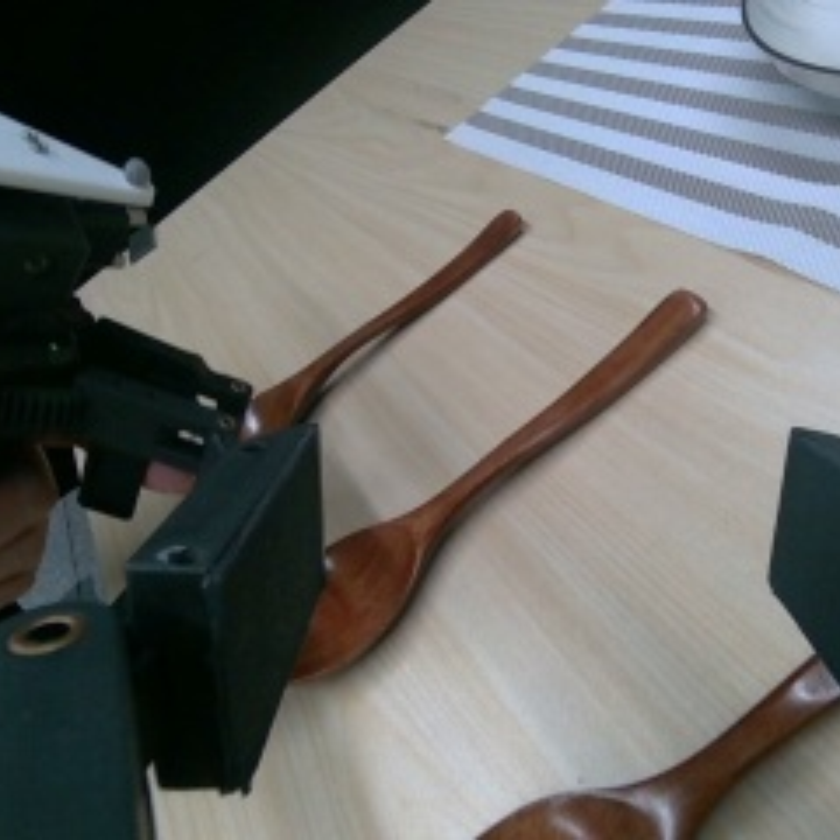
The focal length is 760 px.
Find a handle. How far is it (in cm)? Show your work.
Pixel: (680, 313)
Edge pixels: (424, 531), (700, 299)
Apparent span = √((700 − 424)² + (531 − 299)²) = 361 px
Physical span ≈ 11.3 cm
Depth = focal length × physical span ÷ apparent span = 760 × 11.3 ÷ 361 = 23.8 cm
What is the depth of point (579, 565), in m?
0.210
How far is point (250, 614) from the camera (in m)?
0.076
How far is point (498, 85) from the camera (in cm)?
42.6
